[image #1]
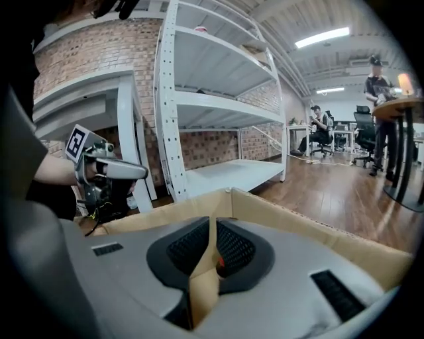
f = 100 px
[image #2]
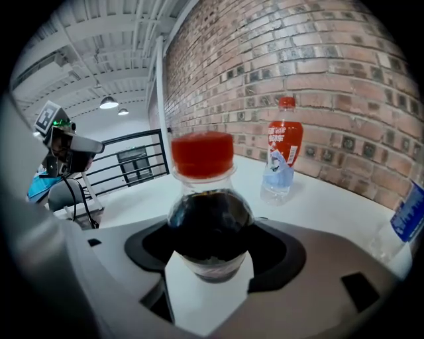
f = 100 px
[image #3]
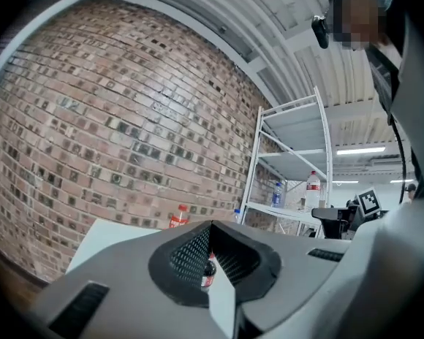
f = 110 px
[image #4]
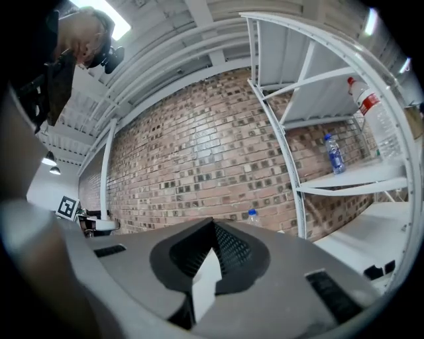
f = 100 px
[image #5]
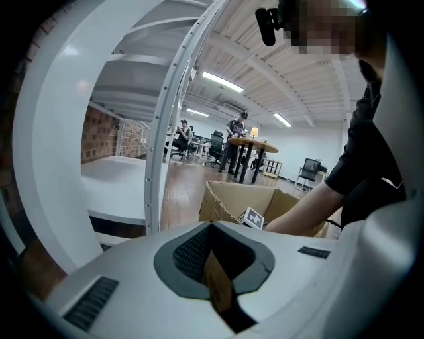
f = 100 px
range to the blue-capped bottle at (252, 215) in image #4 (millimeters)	377
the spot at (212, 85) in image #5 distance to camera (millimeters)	2853
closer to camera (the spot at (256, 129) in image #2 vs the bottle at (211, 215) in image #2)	bottle at (211, 215) in image #2
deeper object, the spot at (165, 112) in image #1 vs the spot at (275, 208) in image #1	spot at (165, 112) in image #1
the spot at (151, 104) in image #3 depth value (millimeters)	514
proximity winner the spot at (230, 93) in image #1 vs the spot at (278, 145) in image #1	spot at (230, 93) in image #1
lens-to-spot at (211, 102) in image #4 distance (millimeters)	868
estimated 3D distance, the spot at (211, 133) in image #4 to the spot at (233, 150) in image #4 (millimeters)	237
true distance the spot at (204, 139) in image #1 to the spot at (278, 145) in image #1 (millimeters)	1748
